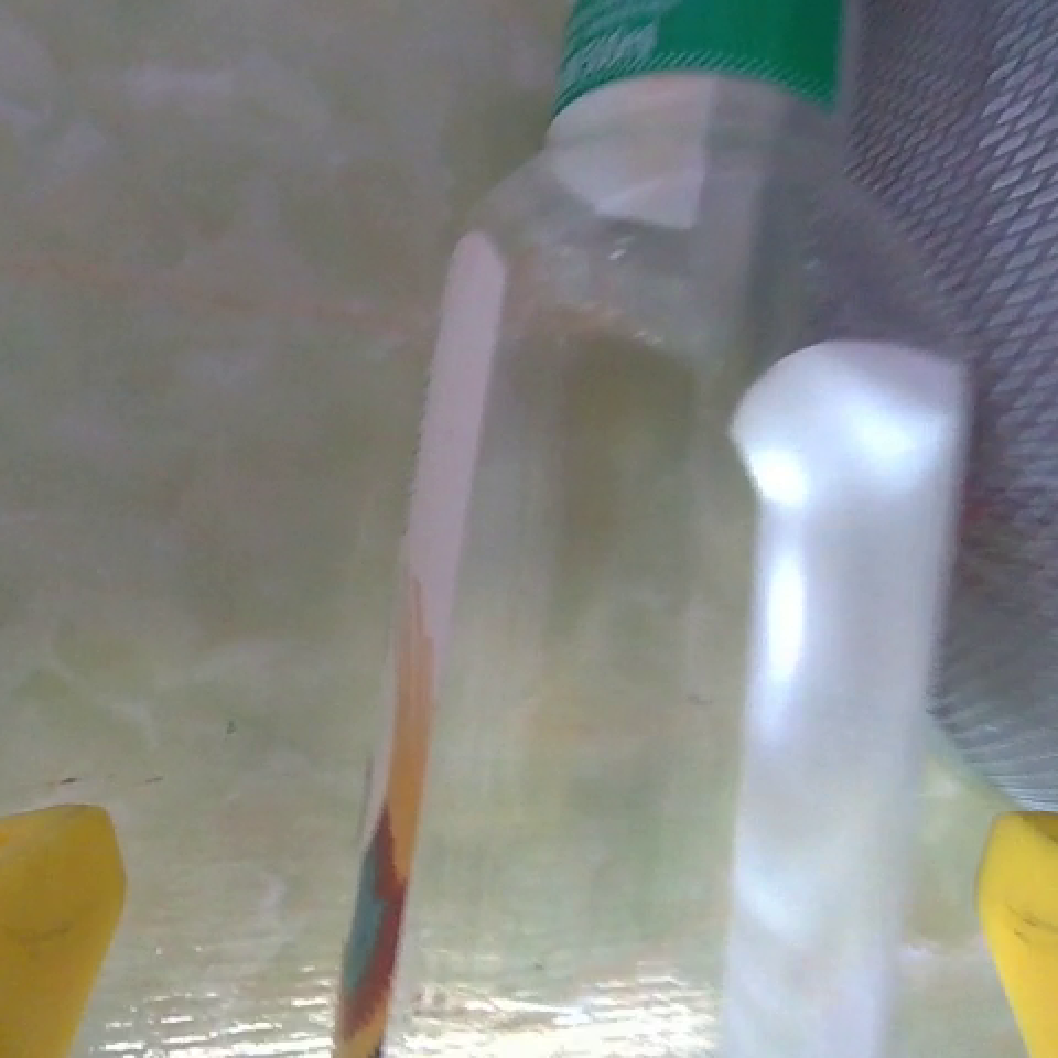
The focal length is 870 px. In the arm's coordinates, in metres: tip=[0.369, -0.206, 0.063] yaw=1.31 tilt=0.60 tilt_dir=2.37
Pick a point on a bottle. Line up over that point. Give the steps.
Bottle: pixel (609, 541)
Where the gripper would land: (455, 710)
Gap right in the image ≈ 0.027 m
Gap up in the image ≈ 0.028 m
Image right, in the arm's axes = (cos(yaw), sin(yaw)) = (cos(1.31), sin(1.31)) = (0.258, 0.966)
Image up, in the arm's axes = (-sin(yaw), cos(yaw)) = (-0.966, 0.258)
Move = gap right * image right + gap up * image up = 0.027 * (0.258, 0.966) + 0.028 * (-0.966, 0.258) = (-0.020, 0.033) m
Goal = tip + move = (0.369, -0.206) + (-0.020, 0.033) = (0.349, -0.173) m
Length of the move = sqrt((-0.020)^2 + 0.033^2) = 0.039 m
Already lined up (within 0.02 m)? 0.039 >= 0.02, so no
